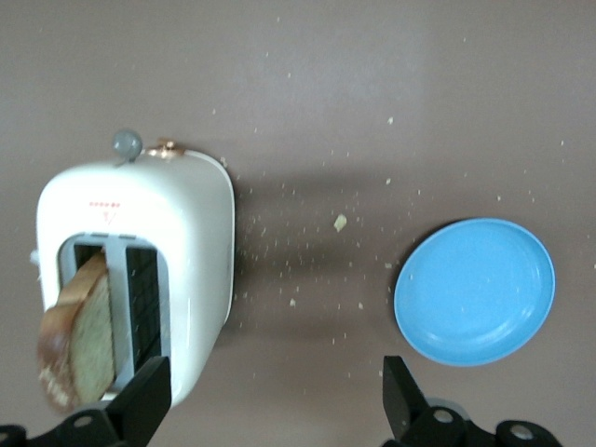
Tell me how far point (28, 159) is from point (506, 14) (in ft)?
1.843

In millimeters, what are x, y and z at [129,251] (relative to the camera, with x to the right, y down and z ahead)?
(-140, 20, 293)

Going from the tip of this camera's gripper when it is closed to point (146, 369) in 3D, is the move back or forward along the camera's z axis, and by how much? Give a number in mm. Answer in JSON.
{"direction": "back", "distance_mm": 28}

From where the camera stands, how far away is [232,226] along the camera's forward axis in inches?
16.68

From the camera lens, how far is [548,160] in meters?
0.422

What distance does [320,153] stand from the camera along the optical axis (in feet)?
1.378

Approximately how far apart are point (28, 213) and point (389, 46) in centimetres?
47.1

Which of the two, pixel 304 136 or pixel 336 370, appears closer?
pixel 304 136

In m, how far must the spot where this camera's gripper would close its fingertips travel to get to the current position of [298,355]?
0.347

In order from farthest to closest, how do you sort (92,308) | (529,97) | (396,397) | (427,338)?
(427,338), (529,97), (92,308), (396,397)

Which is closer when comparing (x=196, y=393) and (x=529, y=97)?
(x=529, y=97)

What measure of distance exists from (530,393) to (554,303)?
0.142 m

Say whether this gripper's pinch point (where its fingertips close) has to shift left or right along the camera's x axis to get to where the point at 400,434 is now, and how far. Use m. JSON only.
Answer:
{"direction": "right", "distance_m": 0.042}

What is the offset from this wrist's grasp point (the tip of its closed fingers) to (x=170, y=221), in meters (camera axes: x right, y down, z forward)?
(-0.090, -0.067, 0.112)

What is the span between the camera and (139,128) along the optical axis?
16.24 inches

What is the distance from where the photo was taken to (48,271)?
11.31 inches

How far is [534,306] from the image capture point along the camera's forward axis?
0.458m

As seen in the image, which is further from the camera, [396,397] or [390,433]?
[390,433]

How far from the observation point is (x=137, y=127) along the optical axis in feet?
1.352

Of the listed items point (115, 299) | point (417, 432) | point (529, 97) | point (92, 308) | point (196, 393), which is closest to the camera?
point (417, 432)

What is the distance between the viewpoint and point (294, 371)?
1.637 feet

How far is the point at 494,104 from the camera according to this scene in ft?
1.330

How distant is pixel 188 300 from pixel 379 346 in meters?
0.295

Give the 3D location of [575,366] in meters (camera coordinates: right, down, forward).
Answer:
(0.380, 0.193, 0.497)

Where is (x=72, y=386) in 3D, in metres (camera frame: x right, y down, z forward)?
(-0.161, 0.111, 0.251)

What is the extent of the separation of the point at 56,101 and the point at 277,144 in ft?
0.834

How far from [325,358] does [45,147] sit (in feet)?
1.433
